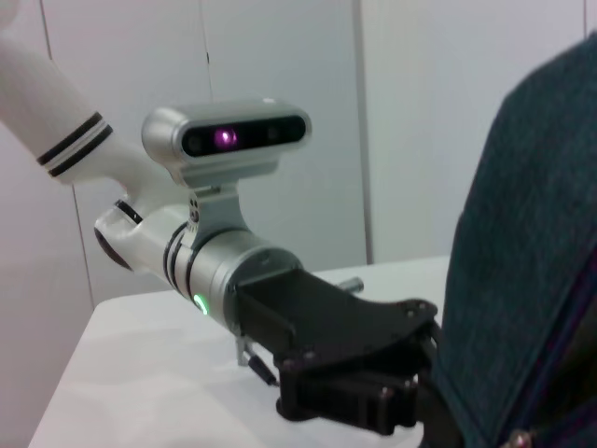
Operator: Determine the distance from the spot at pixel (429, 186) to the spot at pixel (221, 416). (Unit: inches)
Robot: The actual distance between the spot at pixel (429, 186) and the spot at pixel (221, 416) is close to 27.2 in.
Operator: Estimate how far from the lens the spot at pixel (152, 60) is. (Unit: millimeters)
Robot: The distance between the lens and the spot at pixel (152, 60) is 1238 mm.
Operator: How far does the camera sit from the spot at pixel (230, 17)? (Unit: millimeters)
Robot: Looking through the camera, the spot at pixel (230, 17) is about 1224 mm away.
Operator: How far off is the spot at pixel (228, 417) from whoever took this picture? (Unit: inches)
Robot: The estimated depth of the spot at pixel (228, 417) from the camera is 16.1 in.
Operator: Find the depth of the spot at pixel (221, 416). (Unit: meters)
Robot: The camera is separated from the spot at pixel (221, 416) by 0.410 m.
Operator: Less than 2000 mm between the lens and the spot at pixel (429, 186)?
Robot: Yep.
